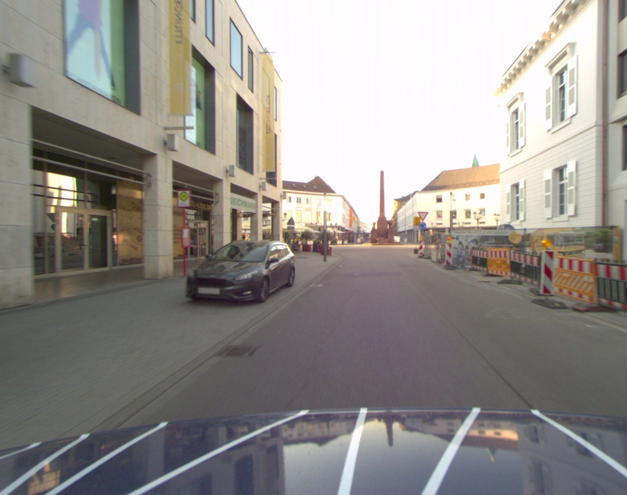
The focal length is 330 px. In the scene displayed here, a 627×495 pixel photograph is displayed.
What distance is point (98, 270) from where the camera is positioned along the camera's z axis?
55.9 feet

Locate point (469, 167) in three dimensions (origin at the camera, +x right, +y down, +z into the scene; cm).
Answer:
(3614, -1848, 7157)

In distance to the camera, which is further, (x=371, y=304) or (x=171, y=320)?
(x=371, y=304)

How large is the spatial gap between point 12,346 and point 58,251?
317 inches

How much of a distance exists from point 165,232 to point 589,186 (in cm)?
1797

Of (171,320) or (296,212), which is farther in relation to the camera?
(296,212)

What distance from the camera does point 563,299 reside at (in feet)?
24.4

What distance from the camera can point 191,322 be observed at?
7.08 meters

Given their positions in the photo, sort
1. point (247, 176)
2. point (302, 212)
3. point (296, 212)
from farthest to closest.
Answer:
point (302, 212) → point (296, 212) → point (247, 176)

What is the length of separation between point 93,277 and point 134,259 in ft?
8.12

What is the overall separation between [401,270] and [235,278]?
10199mm

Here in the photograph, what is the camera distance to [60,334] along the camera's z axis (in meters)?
6.34

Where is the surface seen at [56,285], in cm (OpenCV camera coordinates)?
(-774, 117, 1168)

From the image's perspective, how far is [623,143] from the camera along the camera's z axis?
1226 cm

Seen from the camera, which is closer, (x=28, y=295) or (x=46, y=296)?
(x=28, y=295)

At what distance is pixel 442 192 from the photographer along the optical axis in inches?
2738

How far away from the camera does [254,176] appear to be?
69.5ft

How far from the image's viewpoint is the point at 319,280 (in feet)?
44.5

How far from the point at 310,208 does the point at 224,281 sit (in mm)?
66802

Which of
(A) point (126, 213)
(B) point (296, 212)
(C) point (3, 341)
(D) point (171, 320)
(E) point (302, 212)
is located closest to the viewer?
(C) point (3, 341)

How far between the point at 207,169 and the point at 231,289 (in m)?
9.37

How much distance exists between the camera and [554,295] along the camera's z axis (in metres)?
7.65

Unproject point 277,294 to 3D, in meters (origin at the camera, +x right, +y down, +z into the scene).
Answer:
(-0.98, 1.40, 10.33)
